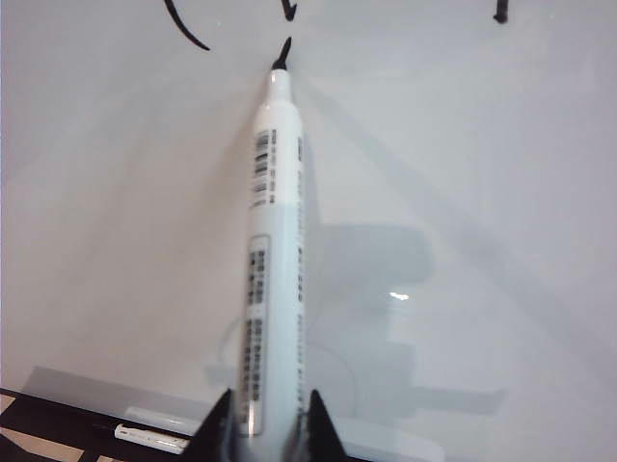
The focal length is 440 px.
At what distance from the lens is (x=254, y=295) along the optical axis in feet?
0.318

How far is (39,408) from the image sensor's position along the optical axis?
1.655ft

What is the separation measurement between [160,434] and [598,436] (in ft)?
1.288

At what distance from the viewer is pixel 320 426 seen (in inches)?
3.26

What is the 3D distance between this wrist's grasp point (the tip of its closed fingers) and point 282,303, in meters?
0.021

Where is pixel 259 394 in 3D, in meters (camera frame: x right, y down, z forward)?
(-0.011, 0.033, 0.087)

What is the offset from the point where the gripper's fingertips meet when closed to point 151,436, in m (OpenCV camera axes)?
(-0.159, 0.177, 0.360)

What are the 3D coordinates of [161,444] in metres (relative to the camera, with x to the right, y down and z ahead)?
(-0.155, 0.219, 0.449)

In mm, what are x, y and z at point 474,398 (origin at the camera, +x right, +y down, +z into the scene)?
(97, 103, 266)

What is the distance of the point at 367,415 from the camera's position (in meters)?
0.305

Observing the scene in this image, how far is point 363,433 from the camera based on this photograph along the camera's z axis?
32.5cm

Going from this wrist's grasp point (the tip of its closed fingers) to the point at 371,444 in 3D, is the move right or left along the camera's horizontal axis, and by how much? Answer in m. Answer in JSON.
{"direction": "right", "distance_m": 0.052}

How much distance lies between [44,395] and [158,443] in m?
0.150

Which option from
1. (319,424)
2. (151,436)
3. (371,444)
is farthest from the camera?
(151,436)

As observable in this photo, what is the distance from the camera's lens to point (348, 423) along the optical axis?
0.319 m

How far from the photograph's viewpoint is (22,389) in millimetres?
497

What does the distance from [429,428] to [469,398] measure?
0.045 meters

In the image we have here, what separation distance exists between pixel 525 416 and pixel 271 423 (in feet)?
0.770

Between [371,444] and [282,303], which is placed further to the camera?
[371,444]

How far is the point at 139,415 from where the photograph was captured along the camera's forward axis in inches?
17.47

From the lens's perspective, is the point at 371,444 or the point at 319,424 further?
the point at 371,444

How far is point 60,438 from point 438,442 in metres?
0.412

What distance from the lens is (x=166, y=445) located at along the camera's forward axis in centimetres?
44.8

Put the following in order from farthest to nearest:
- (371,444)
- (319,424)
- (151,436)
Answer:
(151,436)
(371,444)
(319,424)

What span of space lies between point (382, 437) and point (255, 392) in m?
0.270
